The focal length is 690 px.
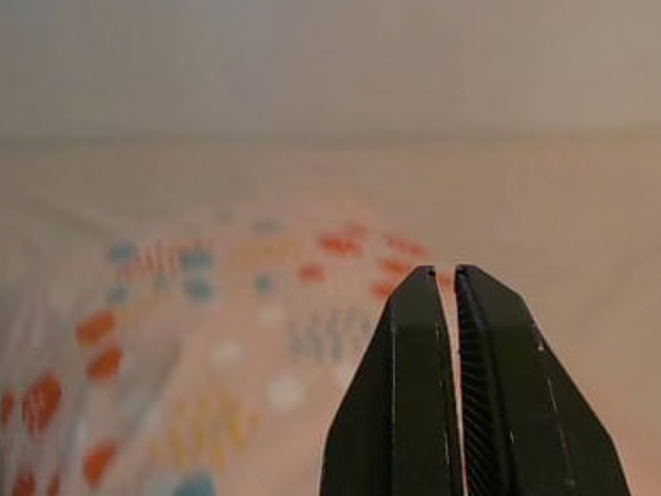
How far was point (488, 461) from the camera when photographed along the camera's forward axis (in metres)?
0.076

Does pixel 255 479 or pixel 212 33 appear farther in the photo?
pixel 212 33

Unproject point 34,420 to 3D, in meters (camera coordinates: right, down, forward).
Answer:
(-0.189, 0.110, 0.465)

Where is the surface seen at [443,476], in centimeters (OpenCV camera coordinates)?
(1.1, 2.3, 7.0)

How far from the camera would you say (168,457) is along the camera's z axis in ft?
1.212

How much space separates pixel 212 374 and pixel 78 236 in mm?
484

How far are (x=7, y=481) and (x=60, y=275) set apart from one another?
16.9 centimetres

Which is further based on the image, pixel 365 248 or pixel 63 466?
pixel 365 248

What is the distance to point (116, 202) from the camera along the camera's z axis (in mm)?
885

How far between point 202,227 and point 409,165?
1.431ft

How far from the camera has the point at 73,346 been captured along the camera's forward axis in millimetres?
495

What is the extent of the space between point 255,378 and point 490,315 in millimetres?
329

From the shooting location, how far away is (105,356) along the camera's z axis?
46.6 cm

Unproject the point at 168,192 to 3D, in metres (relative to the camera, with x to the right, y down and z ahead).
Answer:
(-0.206, -0.073, 0.900)

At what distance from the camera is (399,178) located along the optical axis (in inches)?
36.47

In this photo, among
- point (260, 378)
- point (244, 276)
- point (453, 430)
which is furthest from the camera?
point (244, 276)

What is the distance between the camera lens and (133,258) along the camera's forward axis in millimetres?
564

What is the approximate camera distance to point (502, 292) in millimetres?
96

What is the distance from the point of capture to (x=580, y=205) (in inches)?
34.41

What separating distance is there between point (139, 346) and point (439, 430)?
41.0cm

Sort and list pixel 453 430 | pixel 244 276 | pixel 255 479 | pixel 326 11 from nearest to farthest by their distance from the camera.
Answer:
pixel 453 430 < pixel 255 479 < pixel 244 276 < pixel 326 11

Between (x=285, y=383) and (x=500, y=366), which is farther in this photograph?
(x=285, y=383)

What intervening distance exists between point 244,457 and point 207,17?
71.7 centimetres
